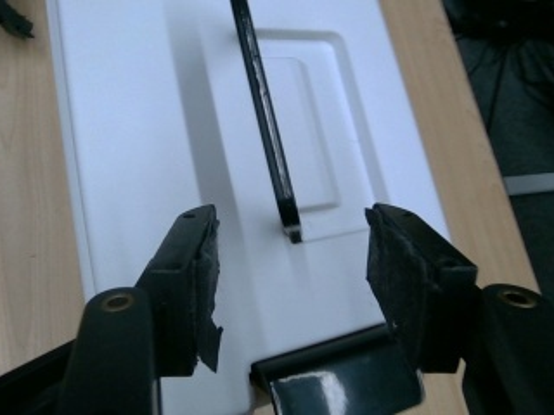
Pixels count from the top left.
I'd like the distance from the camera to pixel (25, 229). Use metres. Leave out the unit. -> 0.256
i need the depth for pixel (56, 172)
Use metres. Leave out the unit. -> 0.273
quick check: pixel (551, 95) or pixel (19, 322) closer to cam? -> pixel (19, 322)
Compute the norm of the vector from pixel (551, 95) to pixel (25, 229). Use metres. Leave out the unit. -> 1.778
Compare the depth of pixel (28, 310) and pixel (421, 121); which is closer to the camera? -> pixel (28, 310)
